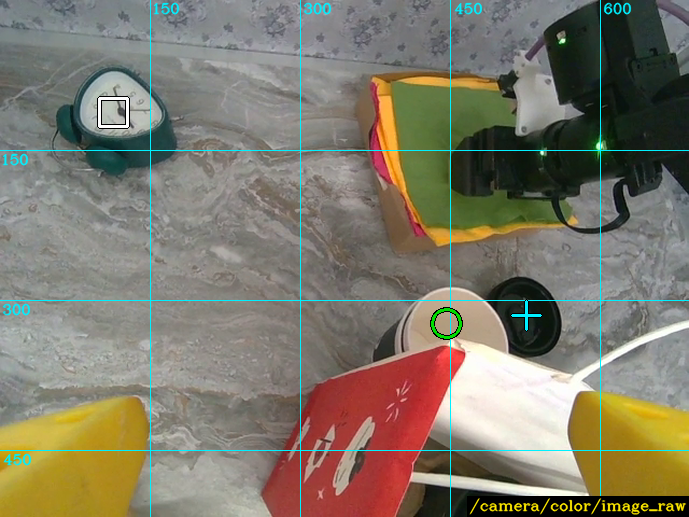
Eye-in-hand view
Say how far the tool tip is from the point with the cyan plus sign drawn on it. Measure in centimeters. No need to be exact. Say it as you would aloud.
Forty-five centimetres.
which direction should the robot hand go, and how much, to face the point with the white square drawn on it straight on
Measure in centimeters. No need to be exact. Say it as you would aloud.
Left: twenty-three centimetres and up: three centimetres.
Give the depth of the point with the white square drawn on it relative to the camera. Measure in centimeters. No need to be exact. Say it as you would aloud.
Forty centimetres.
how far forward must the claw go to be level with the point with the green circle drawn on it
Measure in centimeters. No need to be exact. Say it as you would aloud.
Twenty-two centimetres.
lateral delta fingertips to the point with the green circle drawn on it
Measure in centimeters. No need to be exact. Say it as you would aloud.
Right: seven centimetres.
